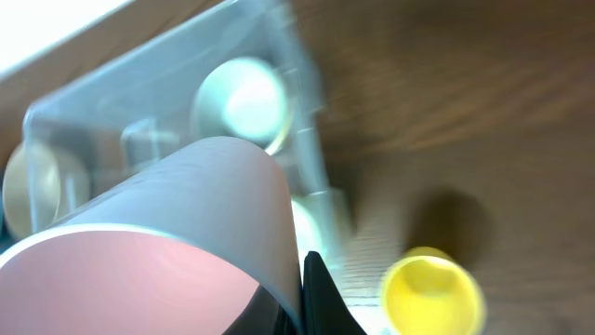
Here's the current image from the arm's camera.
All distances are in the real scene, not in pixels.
Compute the norm of the vector from point (412, 222) to point (486, 267). Answer in a sentence.
Answer: In the real scene, point (412, 222) and point (486, 267) are separated by 81 mm, point to point.
Point (486, 267) vs point (210, 70): is the first one nearer the camera? Yes or no?
Answer: Yes.
Please estimate how far point (210, 70) lies from point (382, 166). Answer in a sentence.
Answer: The 3D distance between point (210, 70) and point (382, 166) comes to 243 mm.
what is distance of point (515, 94) to the camera
Answer in a sentence.
Answer: Judging by eye, point (515, 94) is 294 mm from the camera.
Range to point (381, 182)? Answer in a sentence.
Answer: From where the picture was taken, point (381, 182) is about 344 mm away.
